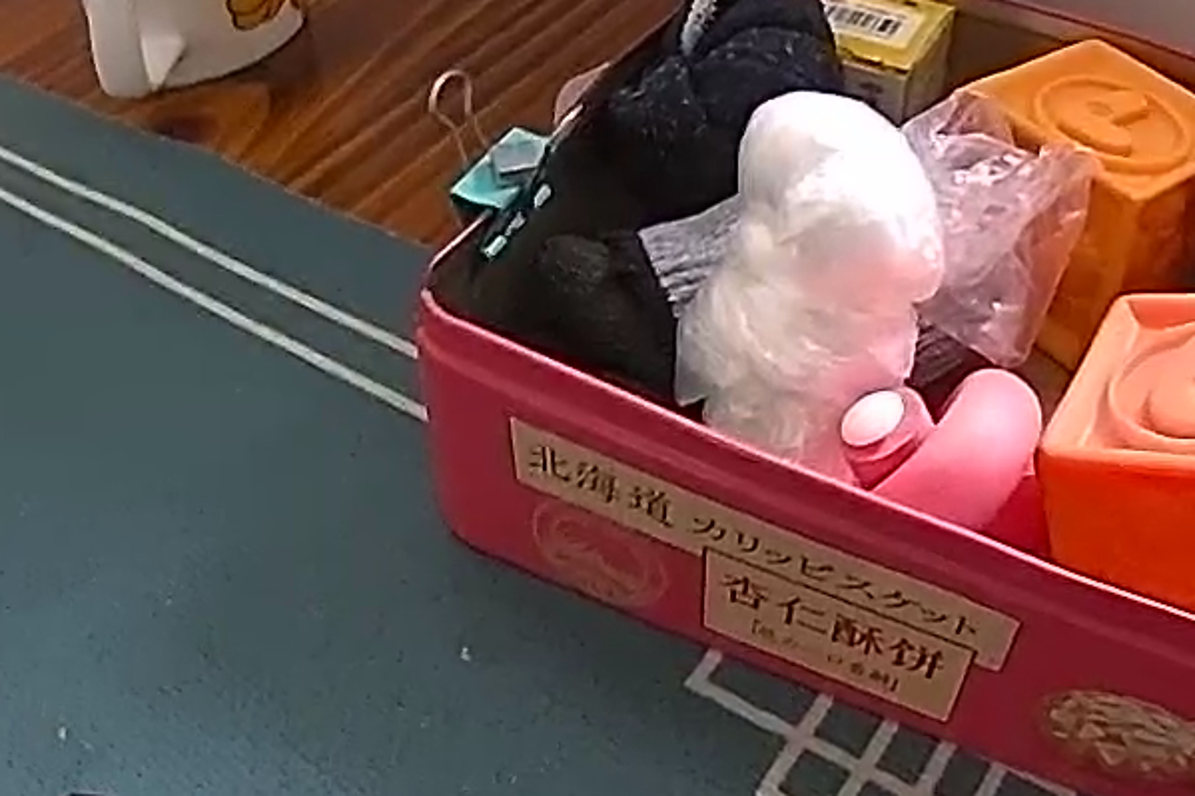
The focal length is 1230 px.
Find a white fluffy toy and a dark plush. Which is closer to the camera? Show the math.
White fluffy toy: pixel (826, 272), depth ≈ 19.9 cm
Dark plush: pixel (717, 82), depth ≈ 24.1 cm
Comparison: 19.9 < 24.1
Answer: white fluffy toy
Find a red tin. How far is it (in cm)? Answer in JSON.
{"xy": [966, 641], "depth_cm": 19.0}
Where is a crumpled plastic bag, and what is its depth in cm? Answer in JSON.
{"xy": [996, 222], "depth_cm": 21.4}
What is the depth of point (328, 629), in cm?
23.4
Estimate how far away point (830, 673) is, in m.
0.216
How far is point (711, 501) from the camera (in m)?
0.196
